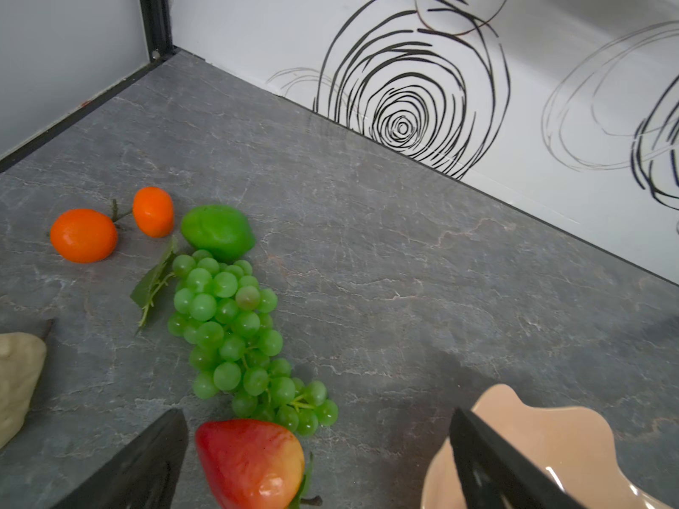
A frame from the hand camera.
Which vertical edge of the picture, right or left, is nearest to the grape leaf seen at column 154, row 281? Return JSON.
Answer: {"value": "left"}
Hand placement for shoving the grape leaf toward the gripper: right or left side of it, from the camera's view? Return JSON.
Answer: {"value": "left"}
